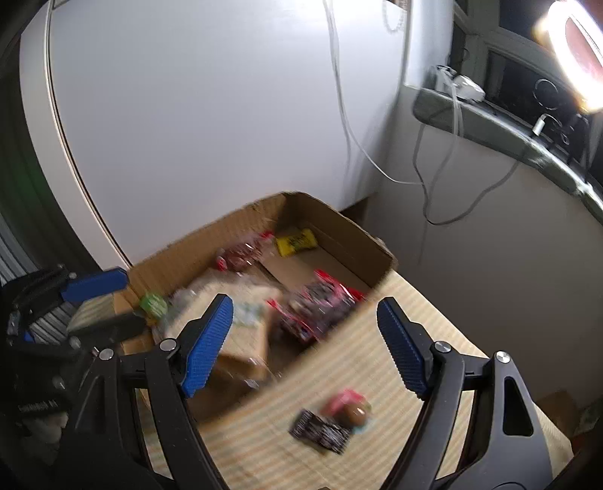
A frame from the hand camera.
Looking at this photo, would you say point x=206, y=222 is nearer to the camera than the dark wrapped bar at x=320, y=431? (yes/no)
No.
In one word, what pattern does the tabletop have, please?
Striped
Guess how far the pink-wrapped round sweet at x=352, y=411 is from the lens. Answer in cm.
I'd estimate 15.8 centimetres.
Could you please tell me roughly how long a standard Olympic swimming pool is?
A standard Olympic swimming pool is 50 metres long.
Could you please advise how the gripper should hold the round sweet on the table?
Gently, without crushing it
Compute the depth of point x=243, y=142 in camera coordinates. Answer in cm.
Roughly 30.5 centimetres from the viewpoint.
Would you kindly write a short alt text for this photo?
Robot grippers with blue pads reach around a table holding an open cardboard box of packaged snacks and two loose sweets.
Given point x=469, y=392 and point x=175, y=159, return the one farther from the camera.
I think point x=175, y=159.
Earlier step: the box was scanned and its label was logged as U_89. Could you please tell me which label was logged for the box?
U_89
